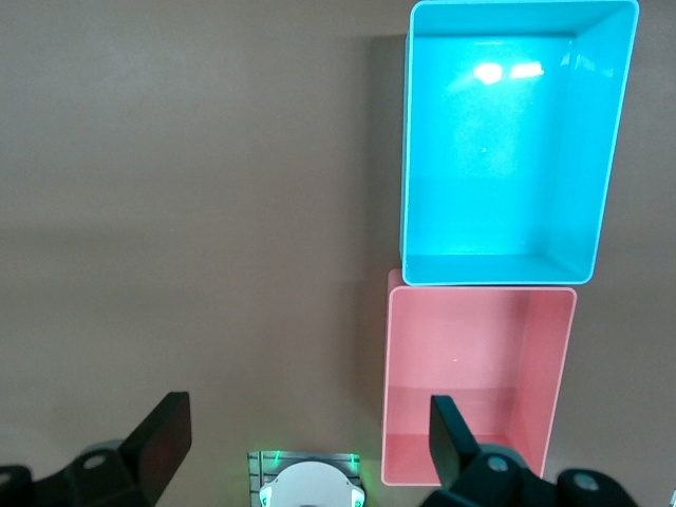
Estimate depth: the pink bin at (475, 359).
65.9 centimeters

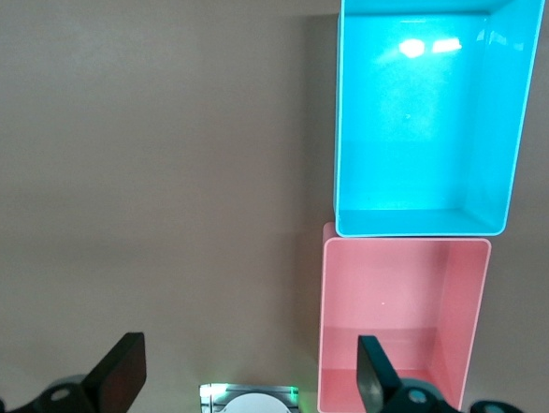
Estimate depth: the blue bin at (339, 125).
47.3 centimeters

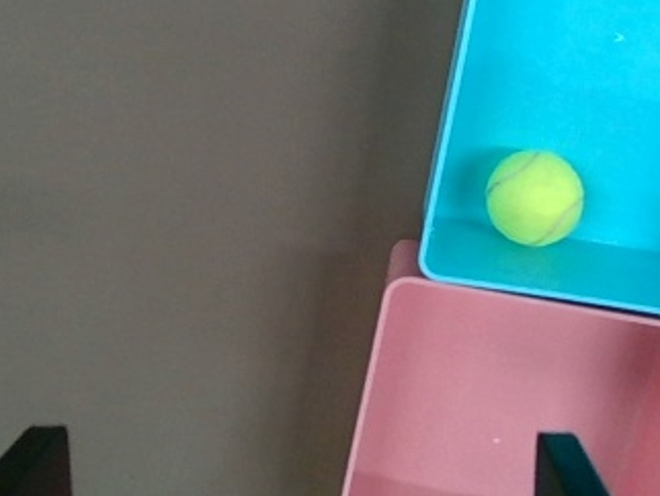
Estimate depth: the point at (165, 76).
56.4 centimeters

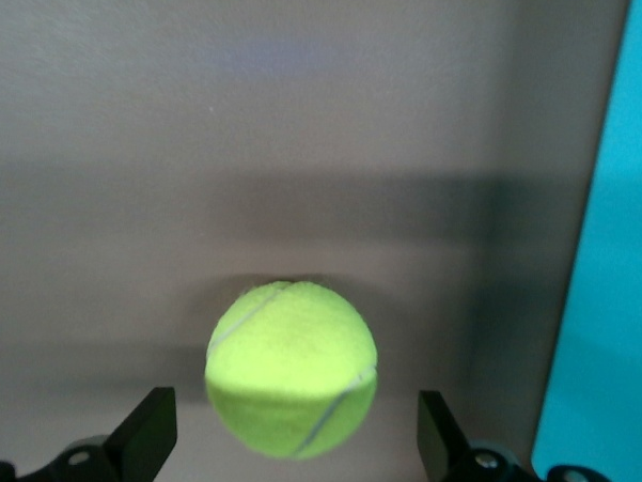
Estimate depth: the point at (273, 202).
17.7 centimeters

